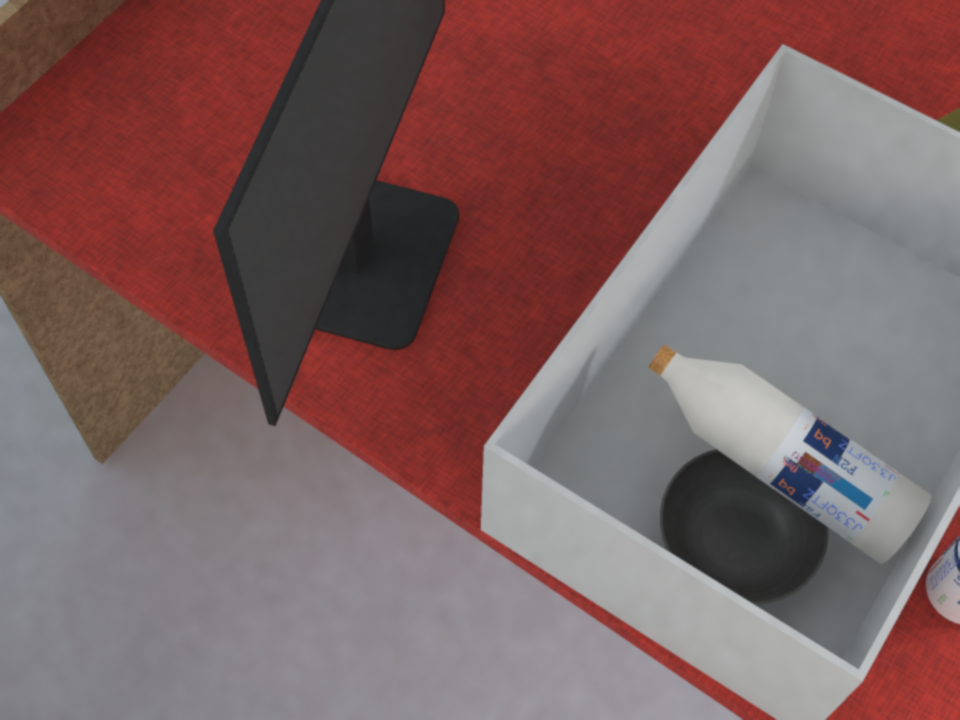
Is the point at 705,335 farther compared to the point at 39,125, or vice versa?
the point at 39,125

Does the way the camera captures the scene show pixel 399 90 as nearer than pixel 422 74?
Yes

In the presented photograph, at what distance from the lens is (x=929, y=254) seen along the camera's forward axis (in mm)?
1656

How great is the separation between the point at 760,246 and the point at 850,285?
0.382 feet

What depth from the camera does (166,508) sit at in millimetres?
2474

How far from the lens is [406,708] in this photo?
90.95 inches

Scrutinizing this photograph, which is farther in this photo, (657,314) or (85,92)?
(85,92)

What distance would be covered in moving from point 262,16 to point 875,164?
823 mm

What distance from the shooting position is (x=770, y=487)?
150.2 centimetres

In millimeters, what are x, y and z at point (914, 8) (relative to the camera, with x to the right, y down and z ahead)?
(588, -476, 1860)

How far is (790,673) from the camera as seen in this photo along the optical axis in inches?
50.70

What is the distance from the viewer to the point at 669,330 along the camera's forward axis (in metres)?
1.616

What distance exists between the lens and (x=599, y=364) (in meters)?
1.552

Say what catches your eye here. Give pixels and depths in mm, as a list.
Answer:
- monitor (327,194): 1372 mm
- bowl (740,530): 1495 mm

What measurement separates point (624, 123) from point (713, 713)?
1074mm

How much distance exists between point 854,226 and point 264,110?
0.757 metres

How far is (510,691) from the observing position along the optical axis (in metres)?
2.326

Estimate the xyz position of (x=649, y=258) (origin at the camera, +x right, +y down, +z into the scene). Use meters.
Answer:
(0.183, -0.110, 1.483)
